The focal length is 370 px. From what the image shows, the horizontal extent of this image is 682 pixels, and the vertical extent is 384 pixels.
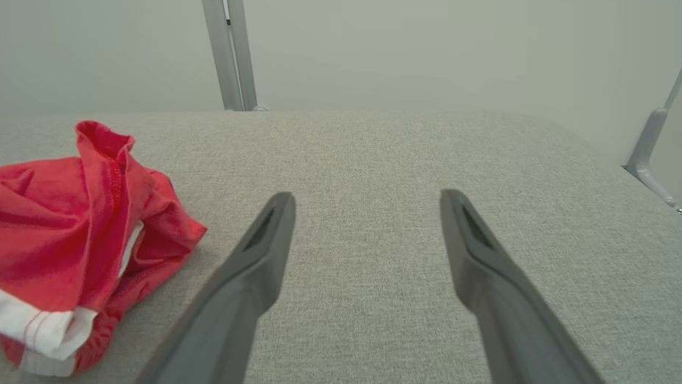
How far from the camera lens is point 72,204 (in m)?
0.184

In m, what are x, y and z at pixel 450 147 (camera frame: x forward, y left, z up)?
(0.389, -0.118, 0.048)

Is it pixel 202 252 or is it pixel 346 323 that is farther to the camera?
pixel 202 252

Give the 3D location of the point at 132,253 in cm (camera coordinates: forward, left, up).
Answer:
(21.6, 12.1, -3.6)

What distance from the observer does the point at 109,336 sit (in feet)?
0.635

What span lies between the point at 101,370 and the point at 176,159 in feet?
0.678

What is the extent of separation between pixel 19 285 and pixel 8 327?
1.7 cm

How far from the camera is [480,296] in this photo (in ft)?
0.257

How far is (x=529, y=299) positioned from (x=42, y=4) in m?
0.936

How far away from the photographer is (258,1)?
2.269 feet

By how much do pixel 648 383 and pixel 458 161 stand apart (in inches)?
8.74

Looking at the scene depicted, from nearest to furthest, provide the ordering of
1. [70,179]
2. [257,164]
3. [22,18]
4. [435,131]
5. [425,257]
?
[70,179]
[425,257]
[257,164]
[435,131]
[22,18]

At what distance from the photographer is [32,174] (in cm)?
18.6

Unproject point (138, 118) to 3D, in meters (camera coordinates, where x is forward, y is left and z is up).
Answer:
(0.452, 0.250, 0.090)

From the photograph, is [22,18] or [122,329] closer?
[122,329]

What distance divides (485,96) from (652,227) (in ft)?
1.888

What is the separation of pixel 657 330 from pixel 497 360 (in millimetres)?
229

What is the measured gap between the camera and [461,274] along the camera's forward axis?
85 millimetres

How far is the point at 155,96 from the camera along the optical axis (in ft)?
2.574

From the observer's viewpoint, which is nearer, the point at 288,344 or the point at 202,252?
the point at 288,344

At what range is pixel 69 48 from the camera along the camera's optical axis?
2.367ft

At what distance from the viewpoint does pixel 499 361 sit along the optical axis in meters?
0.067

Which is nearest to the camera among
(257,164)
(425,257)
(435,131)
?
(425,257)
